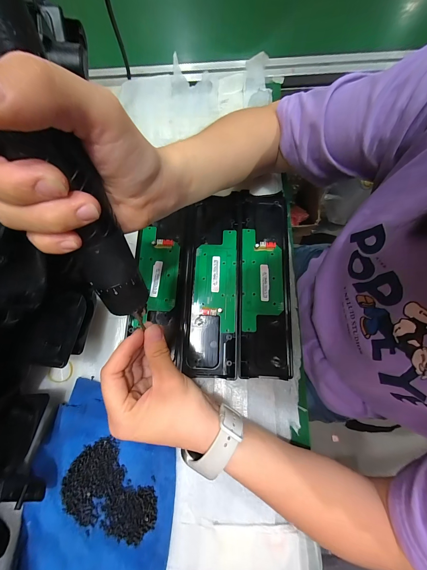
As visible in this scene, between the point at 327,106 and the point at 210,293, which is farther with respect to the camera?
the point at 210,293

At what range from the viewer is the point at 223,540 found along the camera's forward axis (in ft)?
0.86

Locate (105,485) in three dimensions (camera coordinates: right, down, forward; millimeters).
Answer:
(-122, 228, 276)

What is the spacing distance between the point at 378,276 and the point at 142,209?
0.23m

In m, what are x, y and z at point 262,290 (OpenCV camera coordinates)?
(0.064, 0.007, 0.315)

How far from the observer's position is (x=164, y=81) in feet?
1.34

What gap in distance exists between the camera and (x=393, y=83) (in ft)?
0.66

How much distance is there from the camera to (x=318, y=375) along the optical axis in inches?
16.30

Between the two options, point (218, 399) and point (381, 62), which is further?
point (381, 62)

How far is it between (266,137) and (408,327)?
23.4 centimetres

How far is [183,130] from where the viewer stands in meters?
0.39

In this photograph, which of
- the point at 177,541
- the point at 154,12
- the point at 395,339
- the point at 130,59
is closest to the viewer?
the point at 395,339

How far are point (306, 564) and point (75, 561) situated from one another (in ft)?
0.82

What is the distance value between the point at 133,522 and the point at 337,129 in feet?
1.52

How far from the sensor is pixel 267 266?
0.32 metres

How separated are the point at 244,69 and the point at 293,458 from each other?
1.846 feet

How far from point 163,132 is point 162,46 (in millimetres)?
1059

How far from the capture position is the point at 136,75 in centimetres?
42.5

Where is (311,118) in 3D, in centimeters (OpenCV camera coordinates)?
(10.0, -17.0, 24.7)

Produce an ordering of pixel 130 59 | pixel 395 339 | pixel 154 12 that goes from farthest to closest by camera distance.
pixel 130 59
pixel 154 12
pixel 395 339

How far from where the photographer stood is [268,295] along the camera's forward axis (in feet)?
1.03

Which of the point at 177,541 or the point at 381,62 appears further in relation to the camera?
the point at 381,62

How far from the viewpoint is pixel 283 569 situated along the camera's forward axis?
0.854 feet
